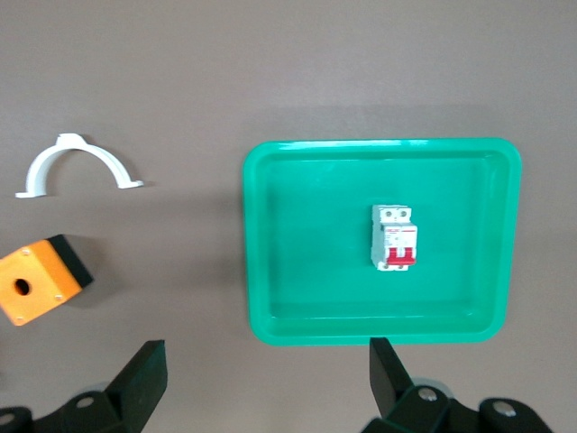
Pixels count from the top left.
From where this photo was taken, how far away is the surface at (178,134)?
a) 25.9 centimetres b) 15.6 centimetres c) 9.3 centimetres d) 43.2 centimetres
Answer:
d) 43.2 centimetres
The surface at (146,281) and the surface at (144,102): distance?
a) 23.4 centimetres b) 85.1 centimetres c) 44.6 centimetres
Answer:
a) 23.4 centimetres
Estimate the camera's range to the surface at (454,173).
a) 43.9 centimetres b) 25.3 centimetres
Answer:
a) 43.9 centimetres
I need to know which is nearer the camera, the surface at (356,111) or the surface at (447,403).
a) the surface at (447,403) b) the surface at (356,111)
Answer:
a) the surface at (447,403)
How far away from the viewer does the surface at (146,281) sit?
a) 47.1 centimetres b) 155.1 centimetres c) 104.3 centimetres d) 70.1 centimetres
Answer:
a) 47.1 centimetres
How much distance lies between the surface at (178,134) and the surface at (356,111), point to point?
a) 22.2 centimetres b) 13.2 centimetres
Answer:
a) 22.2 centimetres
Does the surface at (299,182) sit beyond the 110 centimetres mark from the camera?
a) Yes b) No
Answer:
b) No
